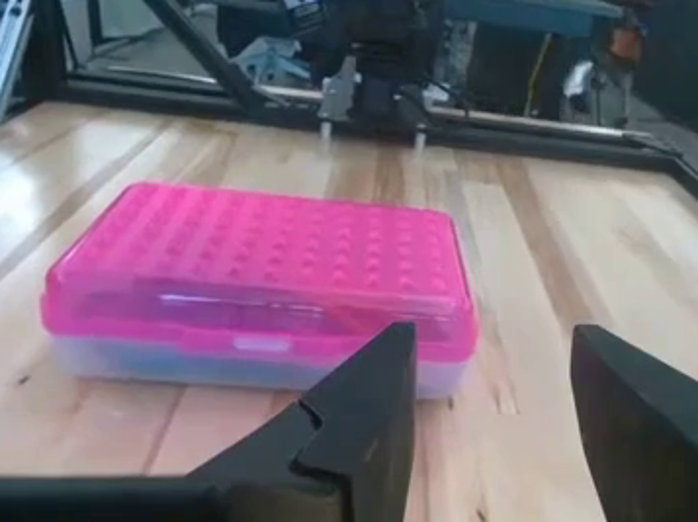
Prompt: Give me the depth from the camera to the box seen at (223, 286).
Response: 301 mm

